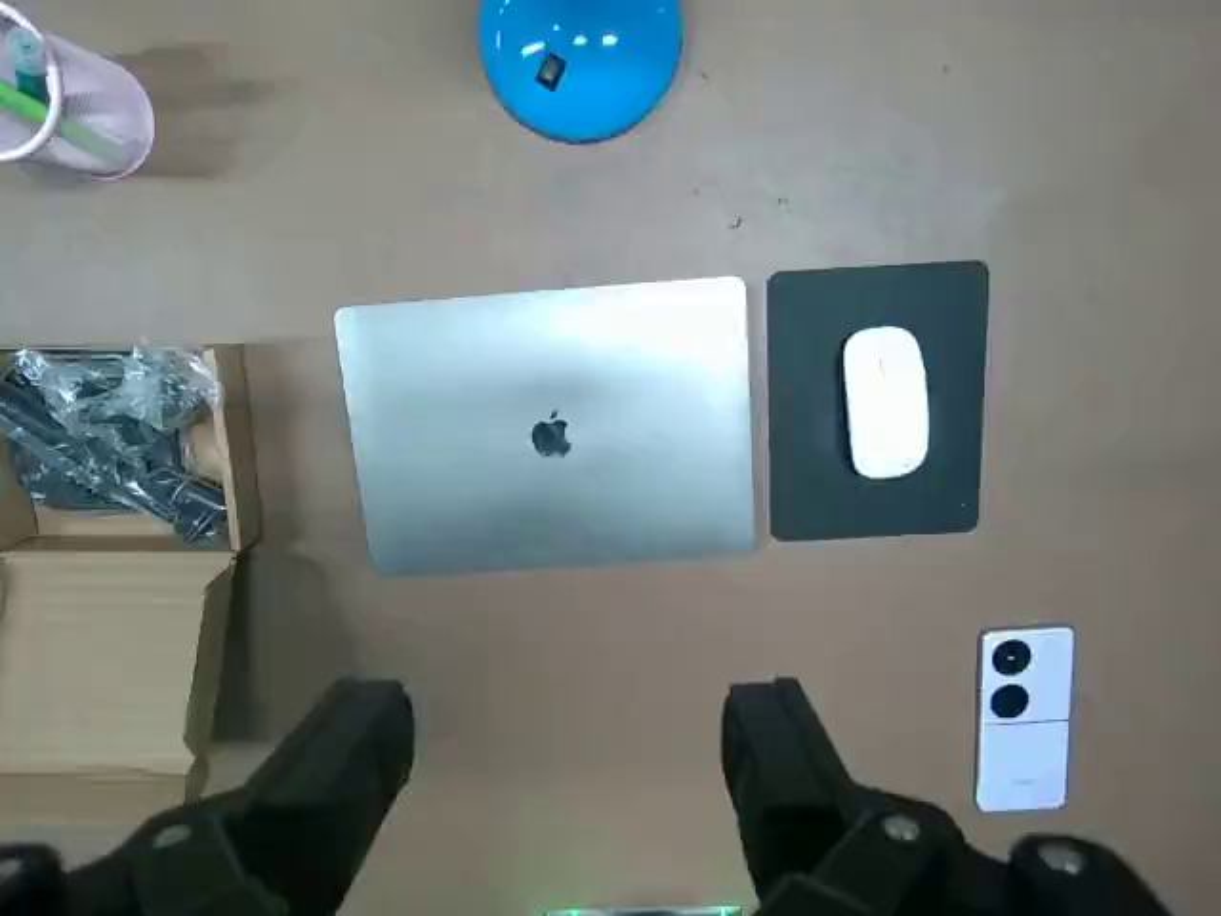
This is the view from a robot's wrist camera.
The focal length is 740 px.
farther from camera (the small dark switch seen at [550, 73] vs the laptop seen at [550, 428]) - the laptop
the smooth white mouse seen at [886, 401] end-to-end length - 112 mm
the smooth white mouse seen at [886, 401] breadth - 60 mm
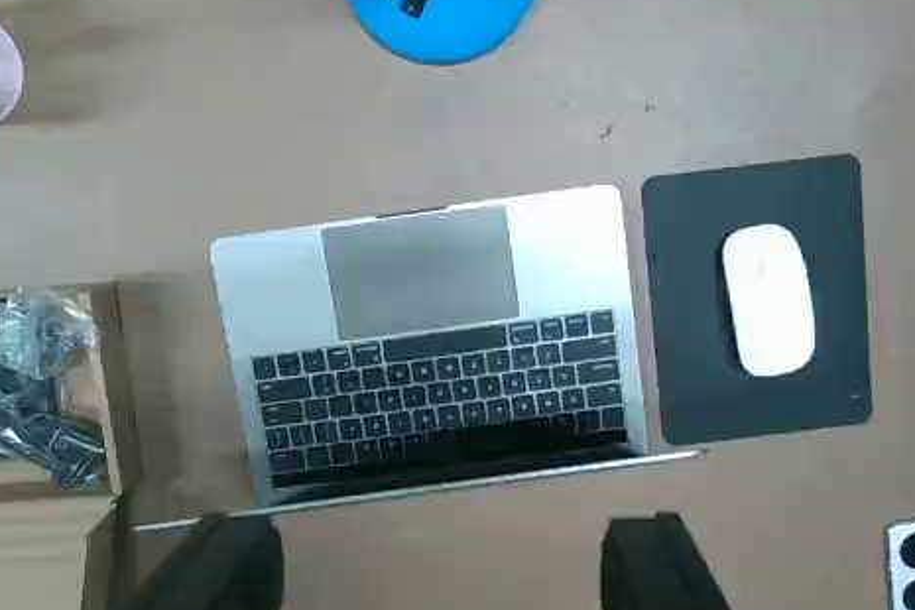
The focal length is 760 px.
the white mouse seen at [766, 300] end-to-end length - 113 mm
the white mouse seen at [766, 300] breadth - 58 mm
